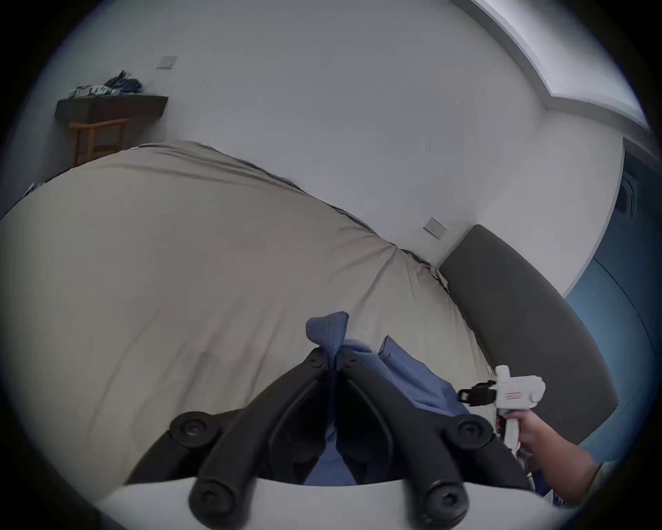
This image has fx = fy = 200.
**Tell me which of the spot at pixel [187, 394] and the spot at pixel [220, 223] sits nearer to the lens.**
the spot at pixel [187, 394]

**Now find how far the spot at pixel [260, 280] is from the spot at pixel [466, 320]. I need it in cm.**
around 112.6 centimetres

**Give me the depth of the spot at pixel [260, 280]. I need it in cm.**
around 40.1 centimetres

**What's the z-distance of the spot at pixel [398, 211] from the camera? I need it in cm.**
around 114.9 centimetres

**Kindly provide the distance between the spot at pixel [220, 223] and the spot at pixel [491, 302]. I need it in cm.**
around 127.9 centimetres

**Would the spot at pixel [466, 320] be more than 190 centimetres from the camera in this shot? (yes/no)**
no

